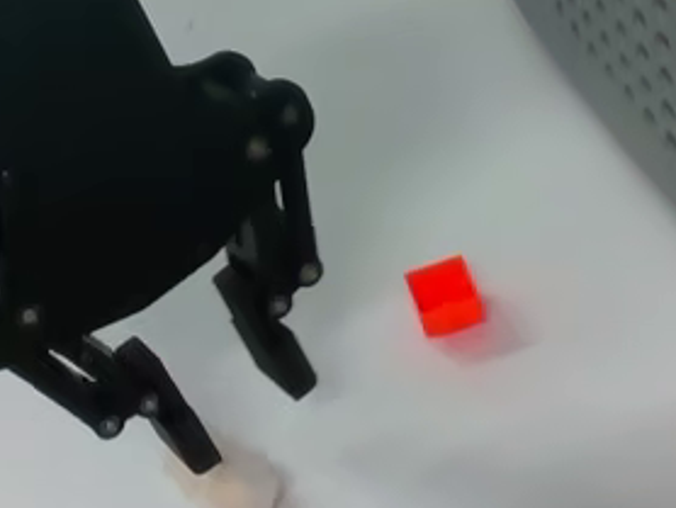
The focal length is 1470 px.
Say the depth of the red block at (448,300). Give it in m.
0.373 meters.

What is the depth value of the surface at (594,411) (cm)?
35.8 centimeters.

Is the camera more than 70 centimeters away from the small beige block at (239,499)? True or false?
False.

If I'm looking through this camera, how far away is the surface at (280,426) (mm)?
376 millimeters.

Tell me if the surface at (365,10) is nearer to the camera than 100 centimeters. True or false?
True.

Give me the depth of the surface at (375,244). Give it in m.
0.409 meters.

